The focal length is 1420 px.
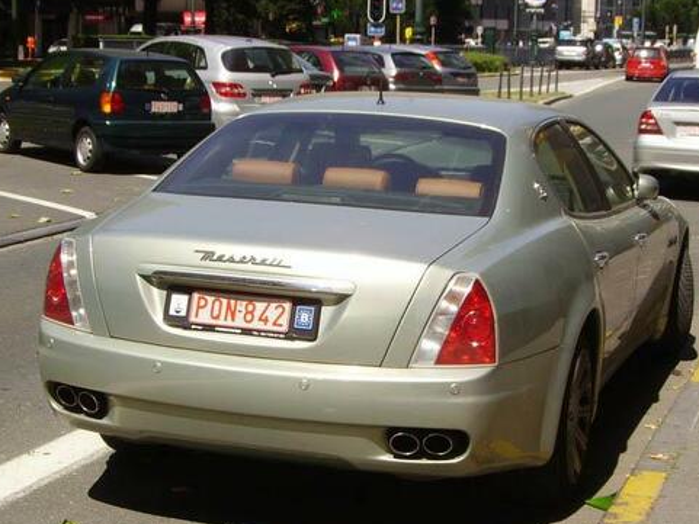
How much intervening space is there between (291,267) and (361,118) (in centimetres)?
135

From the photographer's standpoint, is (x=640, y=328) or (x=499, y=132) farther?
(x=640, y=328)

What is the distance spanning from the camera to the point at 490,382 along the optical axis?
4.53m

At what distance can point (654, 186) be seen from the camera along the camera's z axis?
688 centimetres

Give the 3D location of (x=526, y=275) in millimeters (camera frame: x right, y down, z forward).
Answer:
(601, 44, 4810)

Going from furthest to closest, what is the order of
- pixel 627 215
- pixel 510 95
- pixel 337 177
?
1. pixel 510 95
2. pixel 627 215
3. pixel 337 177

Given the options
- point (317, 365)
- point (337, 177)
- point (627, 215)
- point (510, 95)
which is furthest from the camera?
point (510, 95)

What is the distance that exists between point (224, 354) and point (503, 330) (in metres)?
0.91

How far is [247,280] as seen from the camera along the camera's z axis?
15.0ft

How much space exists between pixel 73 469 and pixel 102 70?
12.6 m

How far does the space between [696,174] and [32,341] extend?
10411 mm

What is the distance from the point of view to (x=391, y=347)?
177 inches

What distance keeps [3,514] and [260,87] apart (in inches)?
620

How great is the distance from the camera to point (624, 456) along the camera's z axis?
20.0ft

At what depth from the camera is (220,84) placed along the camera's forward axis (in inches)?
792

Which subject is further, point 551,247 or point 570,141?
point 570,141

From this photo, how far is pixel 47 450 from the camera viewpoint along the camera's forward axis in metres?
5.92

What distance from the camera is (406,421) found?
14.7ft

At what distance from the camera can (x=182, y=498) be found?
5336mm

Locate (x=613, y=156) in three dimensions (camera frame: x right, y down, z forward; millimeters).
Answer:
(1277, -512, 6848)

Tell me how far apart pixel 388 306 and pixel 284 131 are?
58.5 inches

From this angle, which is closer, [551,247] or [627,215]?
[551,247]

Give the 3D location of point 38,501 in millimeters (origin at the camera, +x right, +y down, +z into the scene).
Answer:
(-1154, 890, 5264)
